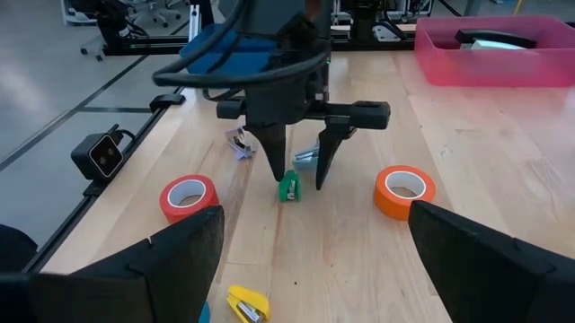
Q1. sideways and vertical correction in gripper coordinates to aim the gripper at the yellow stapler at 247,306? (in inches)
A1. 1.8 inches to the left and 5.4 inches down

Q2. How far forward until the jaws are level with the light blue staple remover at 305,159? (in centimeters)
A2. 24.5 centimeters

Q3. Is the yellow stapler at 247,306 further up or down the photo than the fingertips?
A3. down

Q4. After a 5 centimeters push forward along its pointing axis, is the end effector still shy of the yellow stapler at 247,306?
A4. yes

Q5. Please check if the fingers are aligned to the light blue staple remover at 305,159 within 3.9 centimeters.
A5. no

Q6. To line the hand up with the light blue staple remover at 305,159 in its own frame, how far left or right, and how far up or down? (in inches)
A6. 0.4 inches to the right and 2.6 inches down

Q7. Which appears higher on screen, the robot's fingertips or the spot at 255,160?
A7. the spot at 255,160

